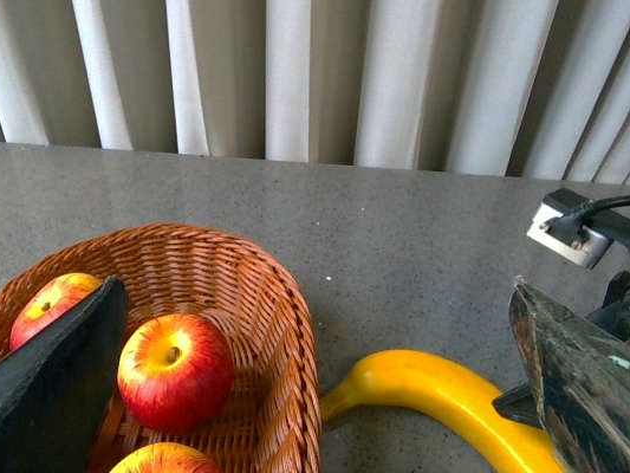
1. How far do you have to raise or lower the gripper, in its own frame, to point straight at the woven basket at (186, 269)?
19.4 centimeters down
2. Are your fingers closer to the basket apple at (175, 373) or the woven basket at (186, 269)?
The basket apple
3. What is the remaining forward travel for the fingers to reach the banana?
Approx. 14.1 centimeters
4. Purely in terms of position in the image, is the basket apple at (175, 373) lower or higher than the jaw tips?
Lower
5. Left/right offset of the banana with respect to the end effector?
10.0 centimeters right
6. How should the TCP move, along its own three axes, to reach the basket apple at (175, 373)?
6.4 centimeters left, 15.8 centimeters down, 10.8 centimeters forward
